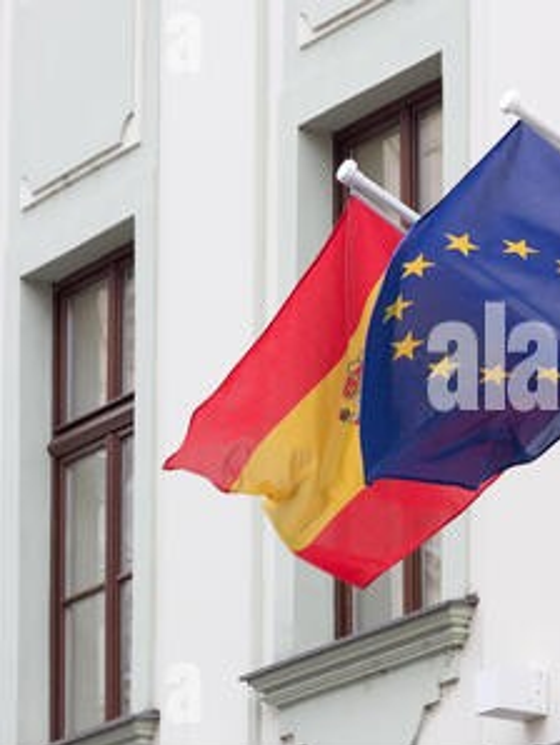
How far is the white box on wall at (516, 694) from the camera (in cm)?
1696.9
